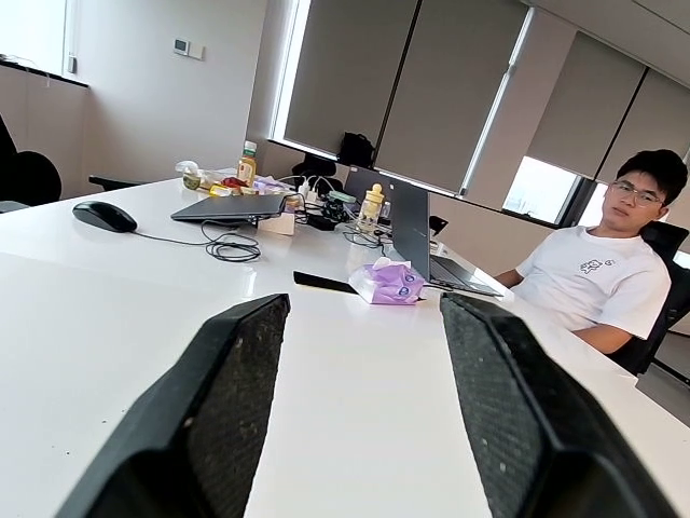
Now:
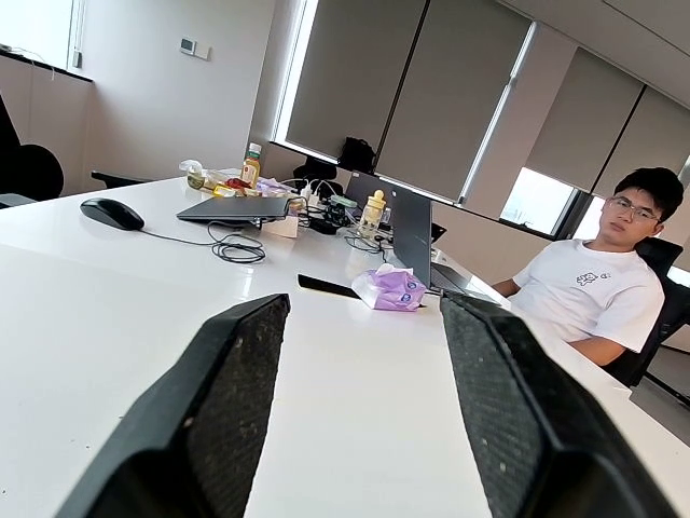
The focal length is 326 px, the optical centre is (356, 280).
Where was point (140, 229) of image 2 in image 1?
[133, 231]
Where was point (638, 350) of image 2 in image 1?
[645, 337]
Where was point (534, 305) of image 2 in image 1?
[537, 295]
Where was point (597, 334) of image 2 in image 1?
[603, 321]
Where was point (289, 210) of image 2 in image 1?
[285, 207]
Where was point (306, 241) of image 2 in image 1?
[304, 238]
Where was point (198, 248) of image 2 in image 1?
[192, 248]
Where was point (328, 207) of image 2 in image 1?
[326, 203]
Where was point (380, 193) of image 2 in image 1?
[378, 187]
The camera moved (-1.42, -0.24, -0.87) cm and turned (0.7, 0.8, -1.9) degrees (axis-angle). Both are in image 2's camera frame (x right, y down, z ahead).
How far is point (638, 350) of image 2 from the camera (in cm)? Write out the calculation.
Match in image 1: (645, 337)
Lens distortion: small
Corrected for the turn = (645, 337) rotated by (-0.7, -0.8, 1.9) degrees = (636, 350)
Shift in x = 636 - 638 = -2 px, too small to triangulate
Depth ~ 97.8 cm
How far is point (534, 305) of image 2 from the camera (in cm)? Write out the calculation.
Match in image 1: (537, 295)
Lens distortion: small
Corrected for the turn = (537, 295) rotated by (-0.7, -0.8, 1.9) degrees = (531, 305)
Shift in x = 531 - 534 = -3 px, too small to triangulate
Depth ~ 123.8 cm
